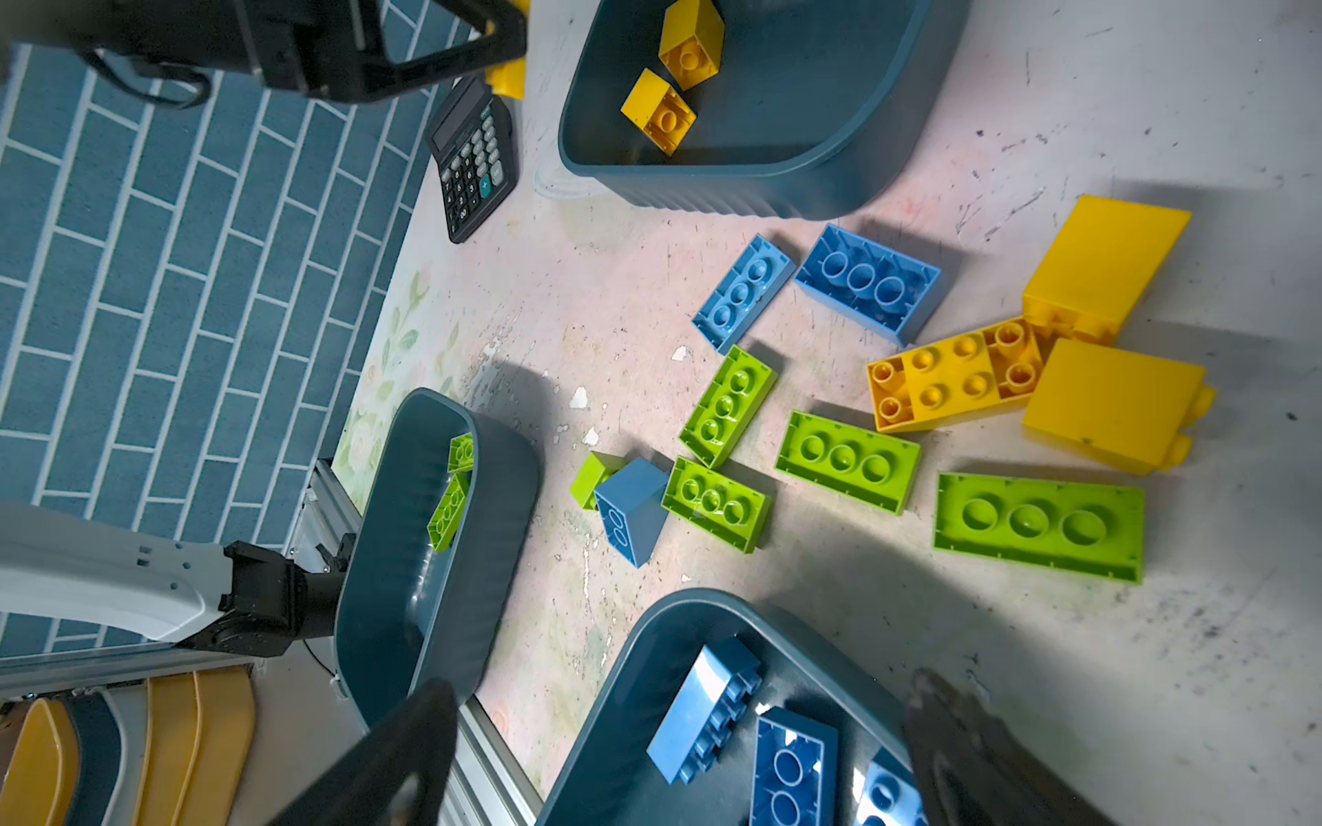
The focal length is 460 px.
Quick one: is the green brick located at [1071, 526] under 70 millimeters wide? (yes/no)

yes

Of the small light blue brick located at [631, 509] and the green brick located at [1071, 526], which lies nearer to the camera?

green brick

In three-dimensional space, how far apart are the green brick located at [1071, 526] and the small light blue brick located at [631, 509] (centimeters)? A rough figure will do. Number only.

20

